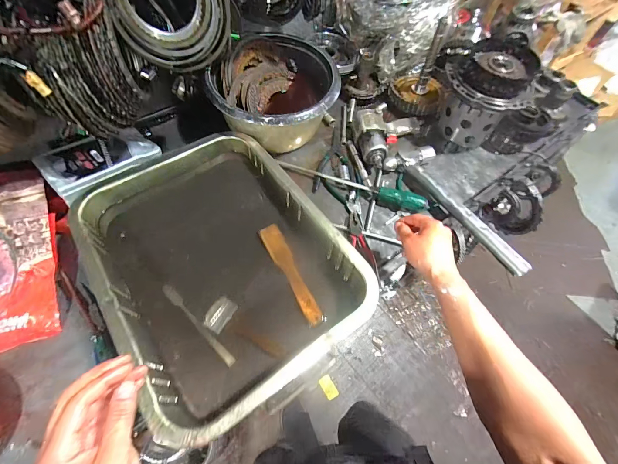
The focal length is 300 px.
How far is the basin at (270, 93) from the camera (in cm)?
73.5
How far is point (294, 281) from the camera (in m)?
0.555
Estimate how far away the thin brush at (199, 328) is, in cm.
51.7
